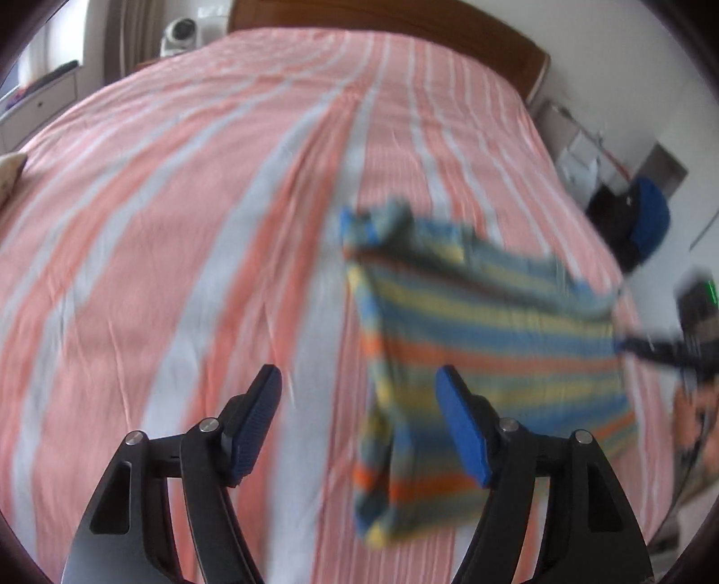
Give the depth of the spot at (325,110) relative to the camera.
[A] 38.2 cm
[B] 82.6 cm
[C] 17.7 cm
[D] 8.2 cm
A
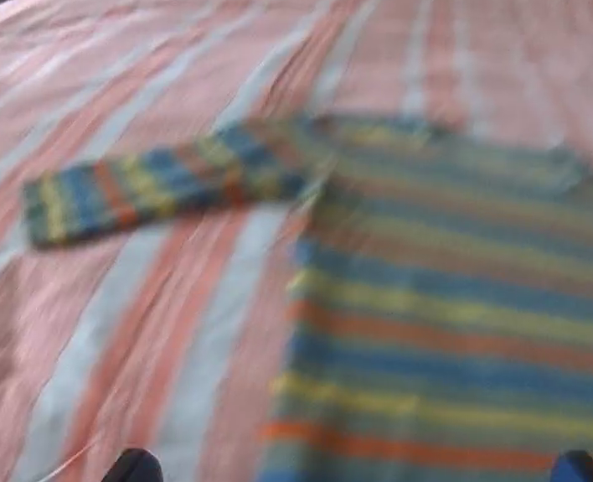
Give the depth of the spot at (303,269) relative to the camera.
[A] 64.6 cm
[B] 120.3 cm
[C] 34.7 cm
C
